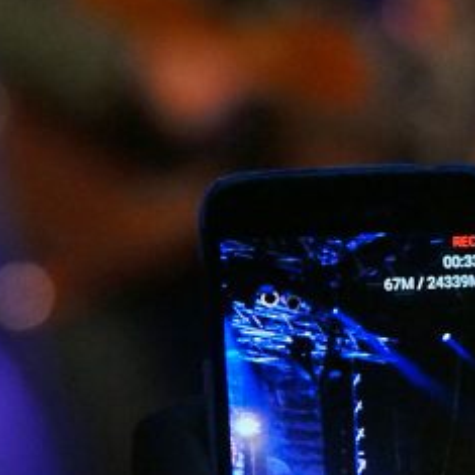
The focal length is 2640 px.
The camera sees the acoustic guitar at pixel (158, 197) at a depth of 2.75 m.
